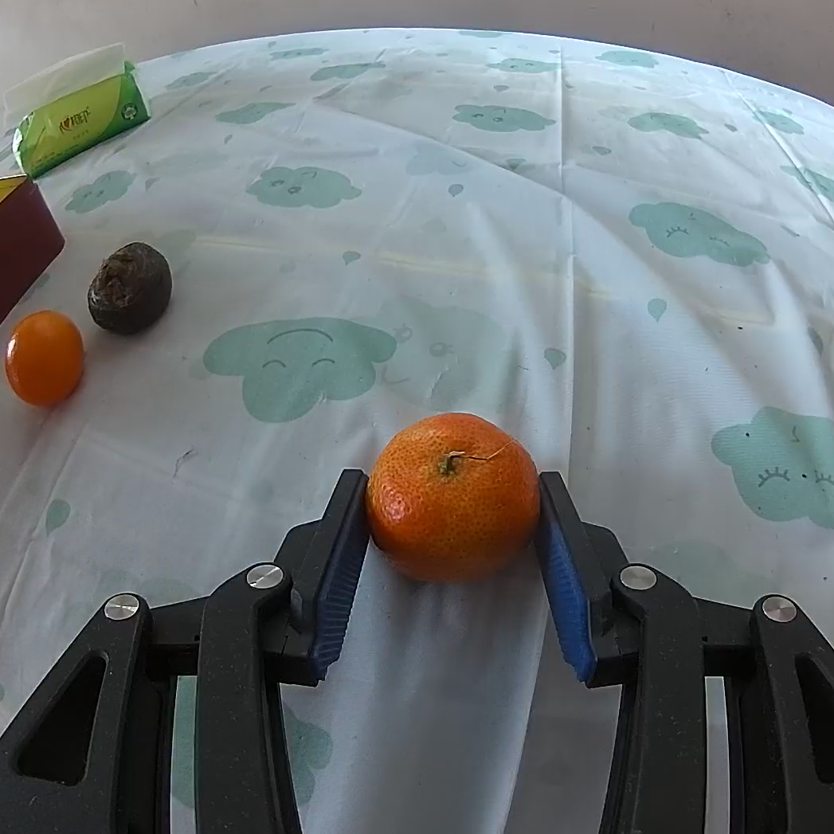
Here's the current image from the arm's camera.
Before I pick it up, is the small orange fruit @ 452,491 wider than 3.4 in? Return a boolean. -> false
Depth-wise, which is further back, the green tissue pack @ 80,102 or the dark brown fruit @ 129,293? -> The green tissue pack sits farther back.
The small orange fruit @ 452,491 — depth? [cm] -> Around 9.8 cm.
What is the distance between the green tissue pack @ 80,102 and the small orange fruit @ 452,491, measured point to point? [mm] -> Estimated: 451 mm.
